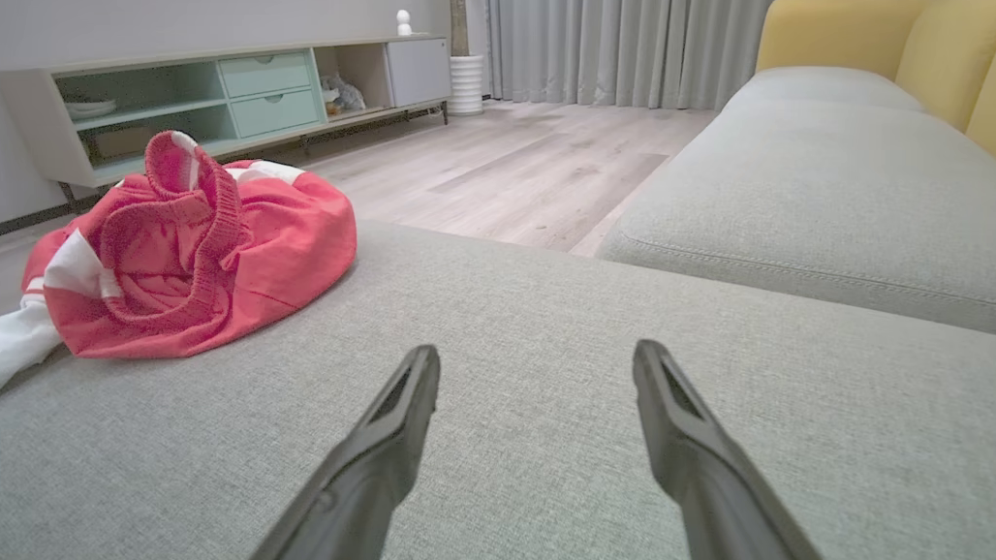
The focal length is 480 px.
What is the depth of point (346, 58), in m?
2.57
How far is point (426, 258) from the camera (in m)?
0.42
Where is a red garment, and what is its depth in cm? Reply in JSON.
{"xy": [211, 244], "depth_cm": 31.4}
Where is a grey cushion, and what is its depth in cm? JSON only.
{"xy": [826, 201], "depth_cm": 57.3}
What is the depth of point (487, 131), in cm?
284.2
